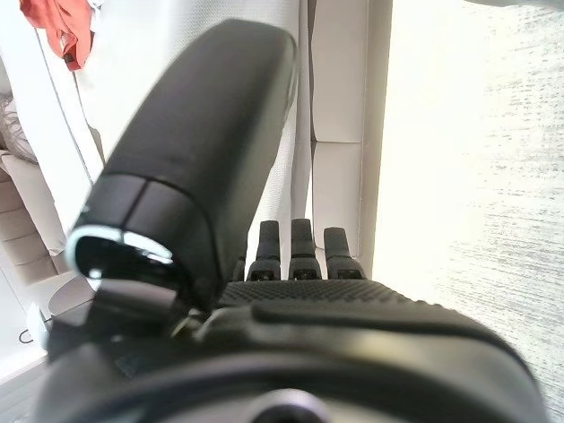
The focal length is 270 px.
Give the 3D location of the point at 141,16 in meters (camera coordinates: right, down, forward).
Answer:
(-0.199, -0.276, 0.367)

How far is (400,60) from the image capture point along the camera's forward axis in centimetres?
49.3

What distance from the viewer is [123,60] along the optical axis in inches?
16.50

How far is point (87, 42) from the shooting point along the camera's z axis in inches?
18.15

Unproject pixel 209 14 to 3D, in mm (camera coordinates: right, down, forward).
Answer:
(-95, -257, 347)

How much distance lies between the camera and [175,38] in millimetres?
352

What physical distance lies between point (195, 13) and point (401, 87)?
1.207 feet

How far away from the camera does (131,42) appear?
39.4cm

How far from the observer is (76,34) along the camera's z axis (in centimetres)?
45.4

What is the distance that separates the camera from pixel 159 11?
352 mm

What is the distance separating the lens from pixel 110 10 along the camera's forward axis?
39.3cm
